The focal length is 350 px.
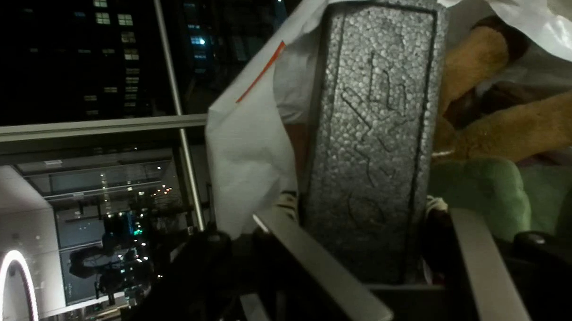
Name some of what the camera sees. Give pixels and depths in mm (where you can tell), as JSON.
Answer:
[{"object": "grey speckled foam block", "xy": [377, 107], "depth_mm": 128}, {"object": "bag", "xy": [249, 154]}]

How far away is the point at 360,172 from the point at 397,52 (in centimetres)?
4.6

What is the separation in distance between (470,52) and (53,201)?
4.94 meters

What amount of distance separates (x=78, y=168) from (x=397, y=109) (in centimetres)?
496.8

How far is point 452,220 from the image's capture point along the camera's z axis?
12.6cm

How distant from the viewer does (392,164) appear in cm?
12.9

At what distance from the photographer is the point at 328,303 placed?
7.8 centimetres

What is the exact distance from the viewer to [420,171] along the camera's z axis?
0.13m

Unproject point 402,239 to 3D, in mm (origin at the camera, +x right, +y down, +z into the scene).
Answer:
(45, 31, 132)

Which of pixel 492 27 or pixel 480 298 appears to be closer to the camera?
pixel 480 298

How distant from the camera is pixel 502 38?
0.18 m

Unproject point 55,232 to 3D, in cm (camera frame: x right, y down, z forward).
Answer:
(-272.8, 85.2, 412.2)

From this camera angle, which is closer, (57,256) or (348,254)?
(348,254)

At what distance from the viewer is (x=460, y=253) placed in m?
0.10

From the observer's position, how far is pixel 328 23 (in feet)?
0.42

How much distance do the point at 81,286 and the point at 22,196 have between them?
125.9cm

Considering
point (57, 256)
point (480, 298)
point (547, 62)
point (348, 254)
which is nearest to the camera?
point (480, 298)

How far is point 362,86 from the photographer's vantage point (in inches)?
5.01
